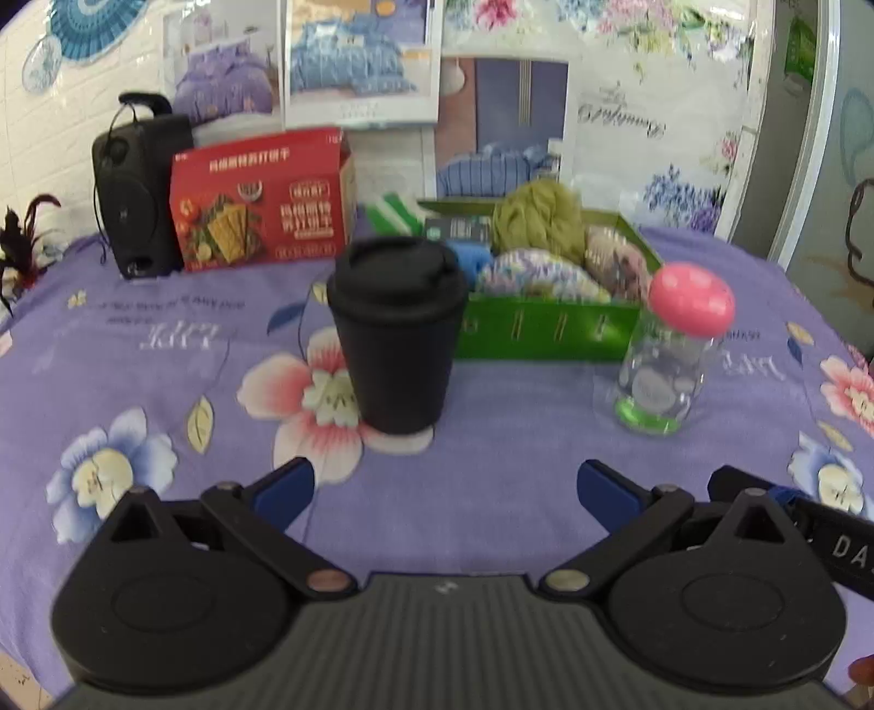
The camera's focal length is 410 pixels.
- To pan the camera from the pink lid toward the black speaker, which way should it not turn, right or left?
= right
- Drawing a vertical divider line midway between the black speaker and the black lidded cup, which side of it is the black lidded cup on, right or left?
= right
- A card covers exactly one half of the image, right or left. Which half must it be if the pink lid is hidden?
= right
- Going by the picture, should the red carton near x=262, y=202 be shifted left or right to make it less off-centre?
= right
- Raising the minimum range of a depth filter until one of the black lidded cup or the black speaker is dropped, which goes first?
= the black lidded cup
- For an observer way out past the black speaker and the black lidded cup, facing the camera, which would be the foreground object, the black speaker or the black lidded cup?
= the black speaker
